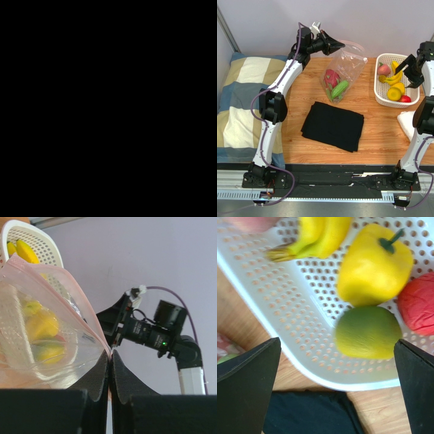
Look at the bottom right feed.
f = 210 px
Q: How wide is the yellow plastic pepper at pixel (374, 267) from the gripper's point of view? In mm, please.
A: 67 millimetres
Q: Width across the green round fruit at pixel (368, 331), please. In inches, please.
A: 2.9 inches
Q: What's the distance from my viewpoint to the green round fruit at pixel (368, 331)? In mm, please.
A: 213 millimetres
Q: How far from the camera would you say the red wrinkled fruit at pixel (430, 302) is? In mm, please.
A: 197 millimetres
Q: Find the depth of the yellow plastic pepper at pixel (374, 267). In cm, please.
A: 19.3 centimetres
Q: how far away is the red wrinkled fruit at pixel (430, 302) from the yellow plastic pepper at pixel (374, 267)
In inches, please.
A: 2.5 inches
